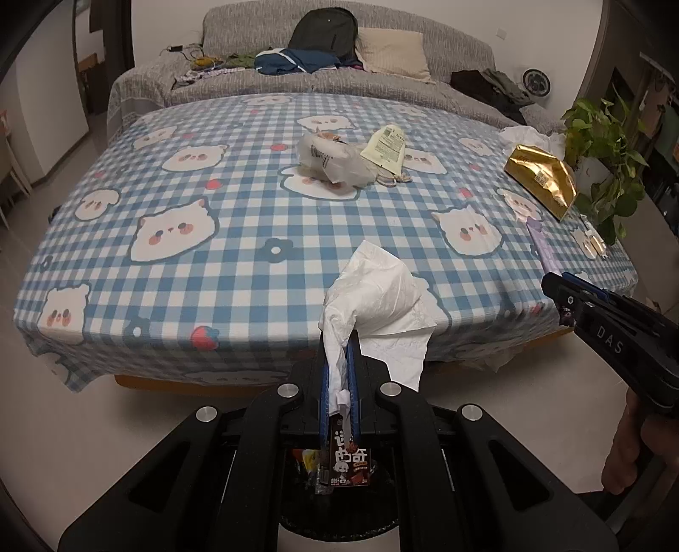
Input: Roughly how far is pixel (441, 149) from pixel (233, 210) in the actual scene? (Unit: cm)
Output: 37.9
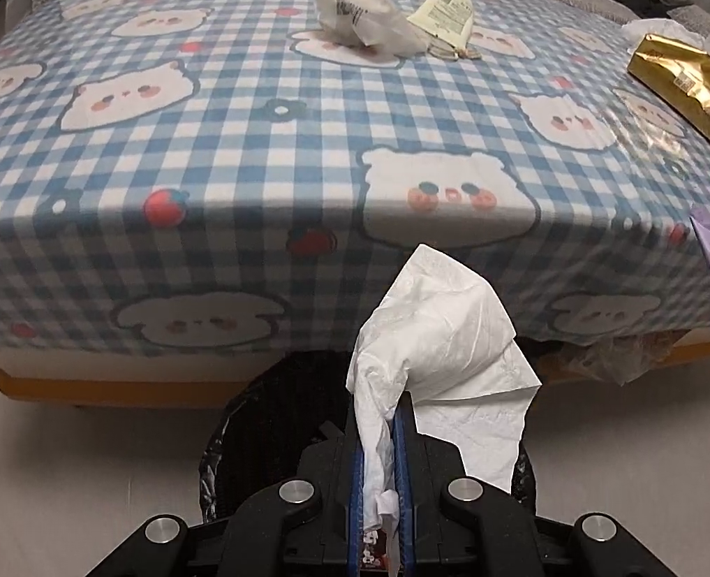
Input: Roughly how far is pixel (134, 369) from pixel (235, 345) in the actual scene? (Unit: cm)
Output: 17.9
